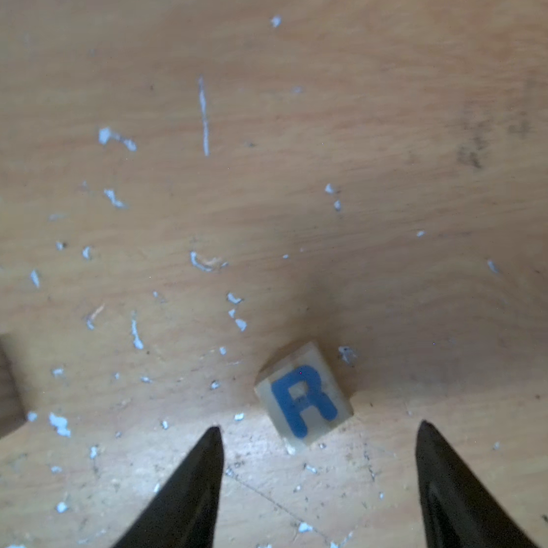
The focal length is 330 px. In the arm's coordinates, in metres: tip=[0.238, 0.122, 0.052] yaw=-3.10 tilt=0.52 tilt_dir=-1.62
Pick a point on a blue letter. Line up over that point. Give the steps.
Blue letter: at (292, 406)
Where the gripper would land: (304, 402)
Gap right in the picture ~ -0.005 m
Gap up in the picture ~ -0.001 m
Picture right, in the arm's axes = (cos(yaw), sin(yaw)) = (cos(-3.10), sin(-3.10)) = (-0.999, -0.042)
Picture up, in the arm's axes = (-sin(yaw), cos(yaw)) = (0.042, -0.999)
Move = gap right * picture right + gap up * picture up = -0.005 * (-0.999, -0.042) + (-0.001) * (0.042, -0.999) = (0.005, 0.001) m
Target = tip + move = (0.238, 0.122) + (0.005, 0.001) = (0.243, 0.123) m
Distance to move = sqrt(0.005**2 + 0.001**2) = 0.005 m
Already lined up (within 0.02 m)? 0.005 < 0.02, so yes
